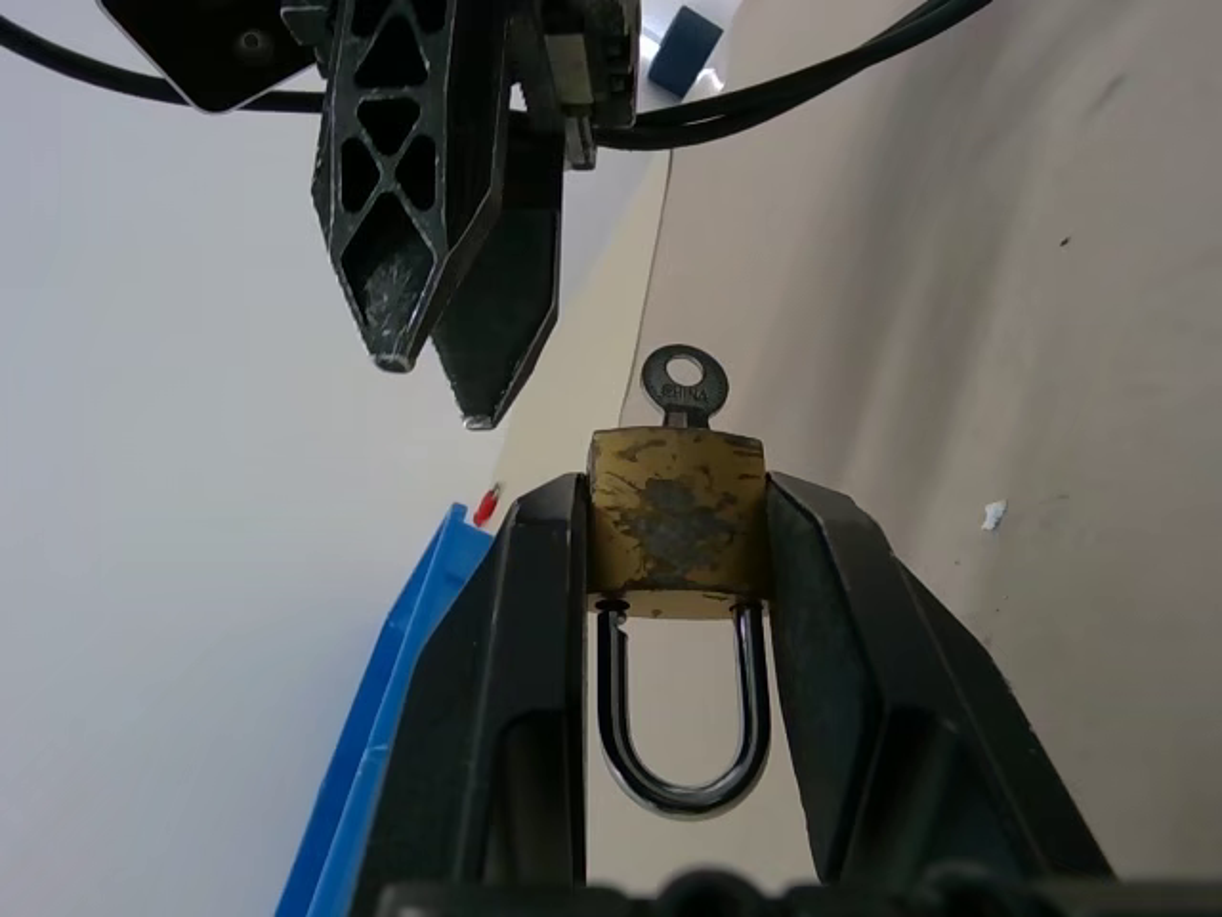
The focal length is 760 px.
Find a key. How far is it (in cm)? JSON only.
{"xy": [682, 388], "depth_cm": 10.8}
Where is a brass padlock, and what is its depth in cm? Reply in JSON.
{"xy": [673, 526], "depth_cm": 8.9}
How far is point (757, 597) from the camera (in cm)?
8.8
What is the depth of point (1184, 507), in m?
0.106
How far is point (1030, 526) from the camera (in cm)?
13.1
